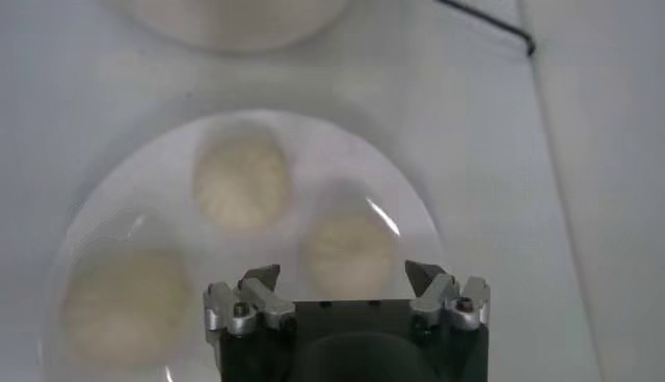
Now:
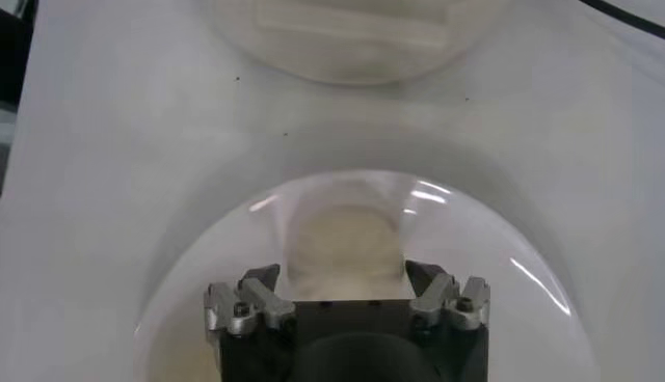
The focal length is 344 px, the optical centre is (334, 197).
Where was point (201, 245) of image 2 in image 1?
[116, 176]
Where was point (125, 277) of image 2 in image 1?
[46, 217]
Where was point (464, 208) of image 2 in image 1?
[337, 135]
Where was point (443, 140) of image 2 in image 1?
[321, 90]
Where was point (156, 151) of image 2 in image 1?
[71, 108]
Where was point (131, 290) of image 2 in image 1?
[53, 227]
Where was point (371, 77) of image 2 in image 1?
[258, 43]
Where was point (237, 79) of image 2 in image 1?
[143, 48]
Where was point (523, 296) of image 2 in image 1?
[389, 199]
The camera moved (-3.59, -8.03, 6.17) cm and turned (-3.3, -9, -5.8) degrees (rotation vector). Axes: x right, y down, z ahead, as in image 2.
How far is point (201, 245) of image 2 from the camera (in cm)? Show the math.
Match in image 1: (116, 176)
Lens distortion: small
Corrected for the turn = (116, 176) rotated by (3.3, 9, 5.8) degrees = (188, 141)
Parallax in y = 141 − 245 = -104 px
Pixels from centre = 141 − 197 = -56 px
Depth = (focal length × move down − pixels from centre × move ahead) ÷ parallax = (344 × (-8.03) − (-56) × 6.17) ÷ (-104) = (-2762.32 − (-345.52)) ÷ (-104) = -2416.8 ÷ (-104) = 23.2 cm
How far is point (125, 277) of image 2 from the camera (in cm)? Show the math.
Match in image 1: (46, 217)
Lens distortion: small
Corrected for the turn = (46, 217) rotated by (3.3, 9, 5.8) degrees = (128, 173)
Parallax in y = 173 − 277 = -104 px
Pixels from centre = 173 − 197 = -24 px
Depth = (focal length × move down − pixels from centre × move ahead) ÷ parallax = (344 × (-8.03) − (-24) × 6.17) ÷ (-104) = (-2762.32 − (-148.08)) ÷ (-104) = -2614.24 ÷ (-104) = 25.1 cm
